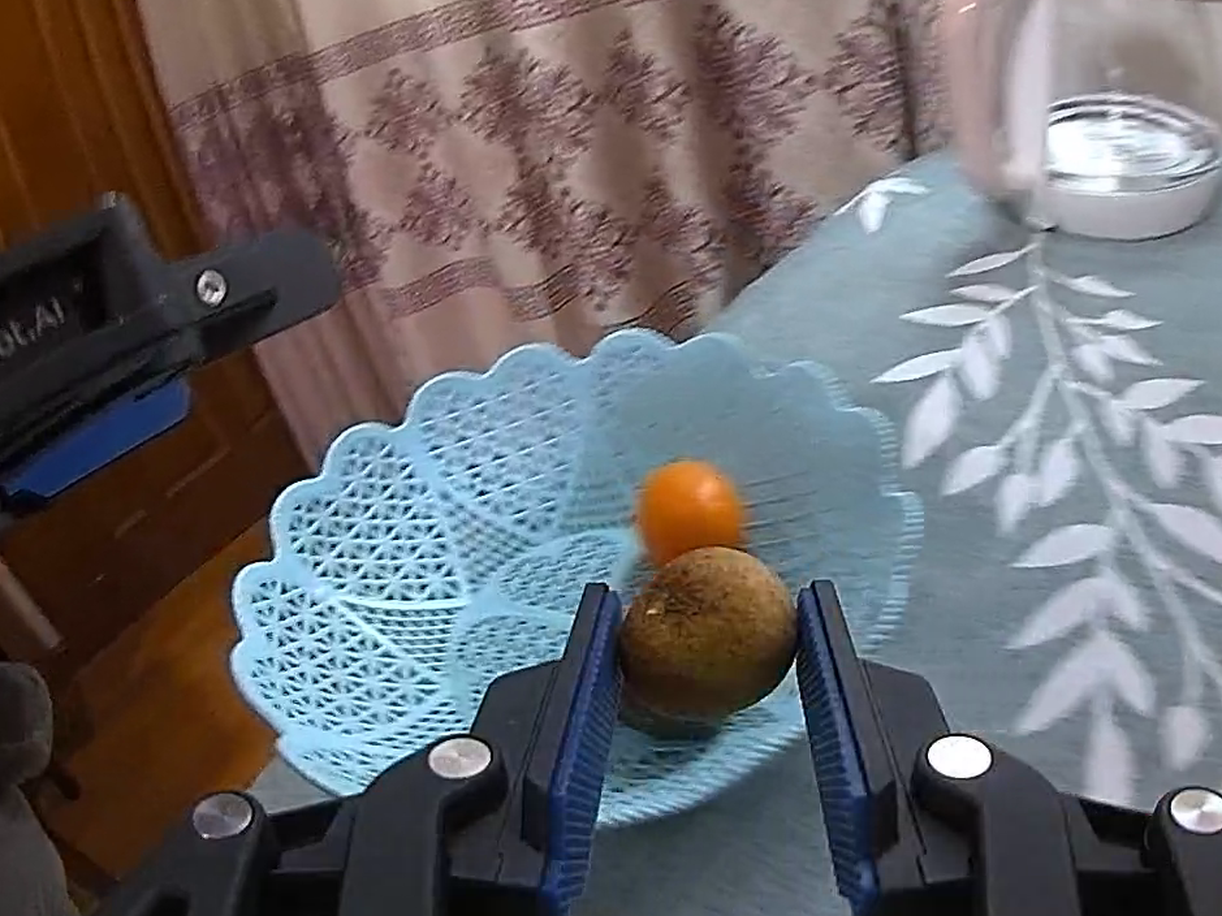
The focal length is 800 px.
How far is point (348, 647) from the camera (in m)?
0.25
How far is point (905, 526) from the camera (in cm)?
21.6
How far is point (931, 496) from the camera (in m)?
0.29
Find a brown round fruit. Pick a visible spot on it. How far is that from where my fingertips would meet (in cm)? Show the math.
Where the fingertips would meet: at (716, 622), depth ~ 12.9 cm
Brown round fruit: at (712, 626), depth ~ 10.7 cm
Forward = object depth - fingertip depth = 10.7 - 12.9 = -2.2 cm
Right of the fingertips ~ -0.1 cm
Down from the fingertips ~ -0.6 cm
Distance = sqrt(forward**2 + right**2 + down**2) = sqrt((-2.2)**2 + (-0.1)**2 + (-0.6)**2) = 2.3 cm
